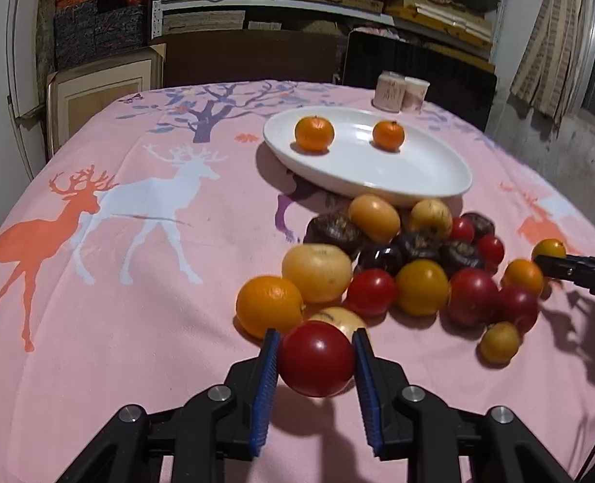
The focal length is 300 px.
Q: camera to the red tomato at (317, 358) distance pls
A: 0.098 metres
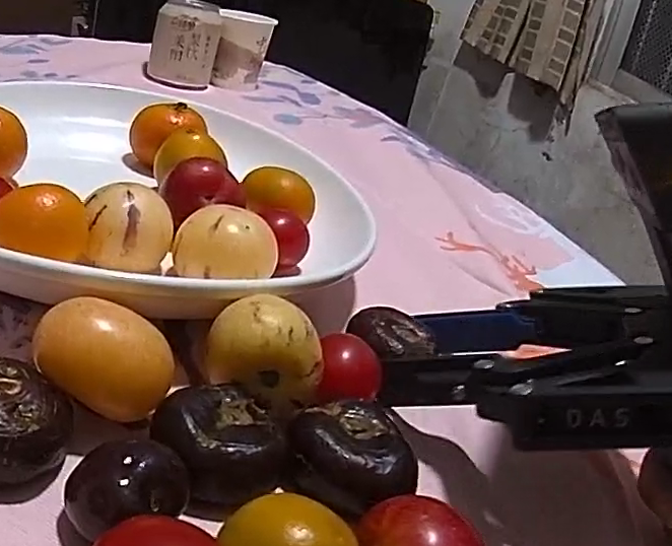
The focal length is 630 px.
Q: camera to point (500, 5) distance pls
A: 1.652 metres
